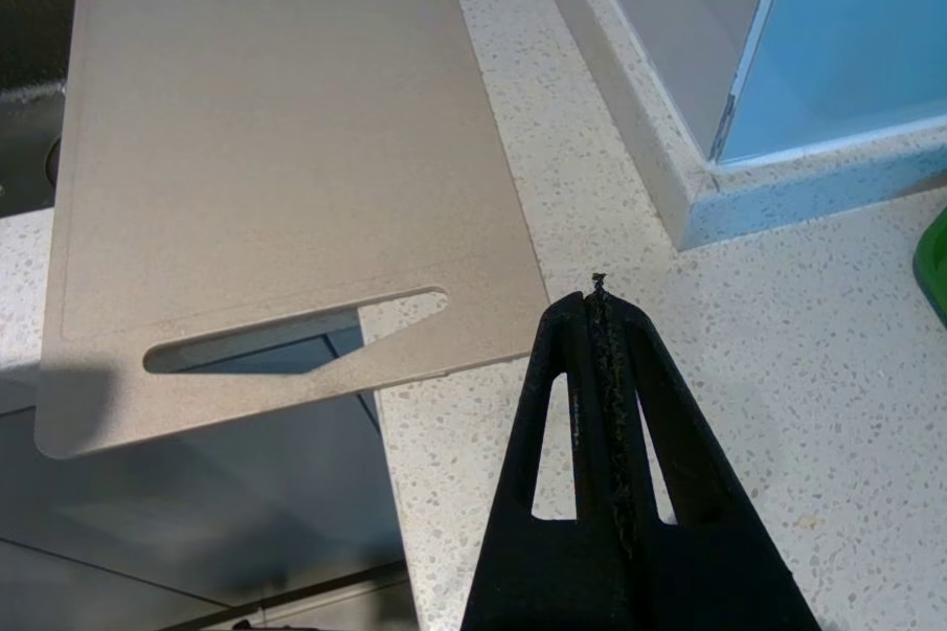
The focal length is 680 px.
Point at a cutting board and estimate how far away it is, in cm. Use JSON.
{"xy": [287, 192], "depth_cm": 38.4}
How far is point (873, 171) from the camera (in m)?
0.341
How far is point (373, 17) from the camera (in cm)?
45.2
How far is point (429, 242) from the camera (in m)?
0.364
